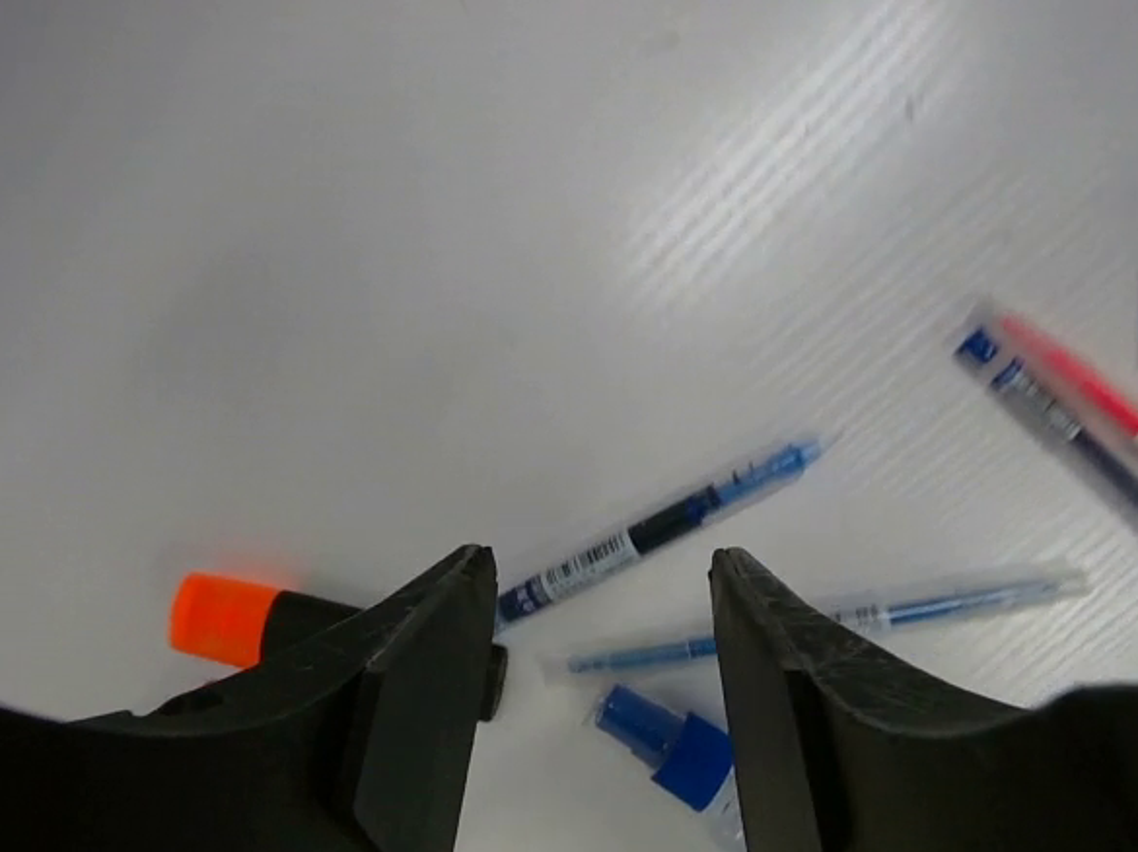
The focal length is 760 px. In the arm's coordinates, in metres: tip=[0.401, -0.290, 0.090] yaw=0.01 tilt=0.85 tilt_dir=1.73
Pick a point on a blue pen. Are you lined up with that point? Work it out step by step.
Blue pen: at (732, 491)
Where the gripper would land, going straight down: (649, 521)
Error right in the picture ≈ 0.024 m
Error up in the picture ≈ 0.009 m
Picture right, in the arm's axes = (cos(yaw), sin(yaw)) = (cos(0.01), sin(0.01)) = (1.000, 0.010)
Picture up, in the arm's axes = (-sin(yaw), cos(yaw)) = (-0.010, 1.000)
Move = error right × picture right + error up × picture up = 0.024 × (1.000, 0.010) + 0.009 × (-0.010, 1.000) = (0.024, 0.009) m
Target = tip + move = (0.401, -0.290) + (0.024, 0.009) = (0.425, -0.281) m
Length of the move = √(0.024² + 0.009²) = 0.026 m
Lined up (within 0.02 m)? 0.026 ≥ 0.02, so no
